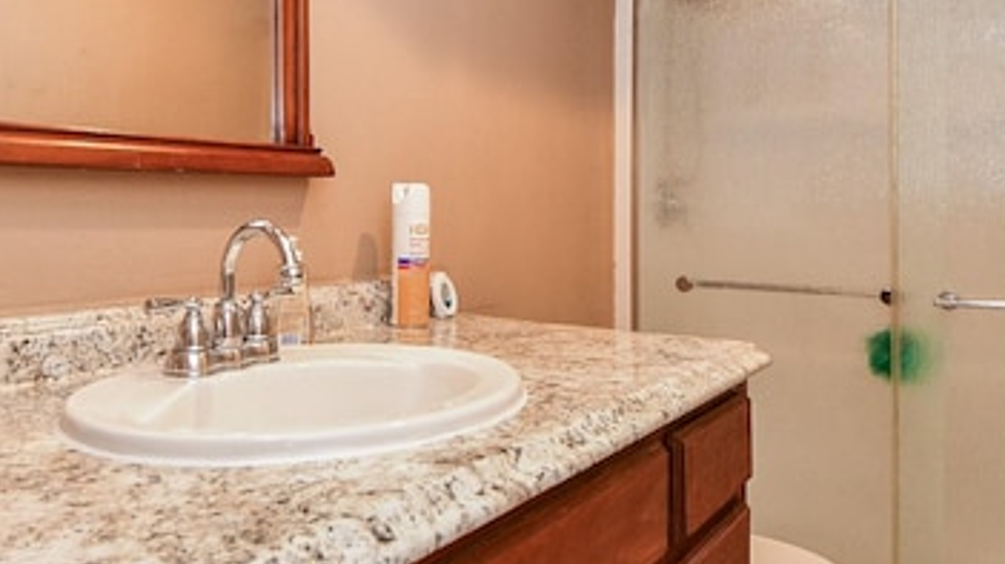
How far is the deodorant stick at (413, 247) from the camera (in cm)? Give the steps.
Opposite edges: (411, 182), (410, 328)
Physical size ~ 23.4 cm
Size in pixels = sqrt((411 - 410)**2 + (328 - 182)**2) = 146 px
Focal length ~ 800 px
Depth = focal length * physical size / size in pixels = 800 * 23.4 / 146 = 128.2 cm
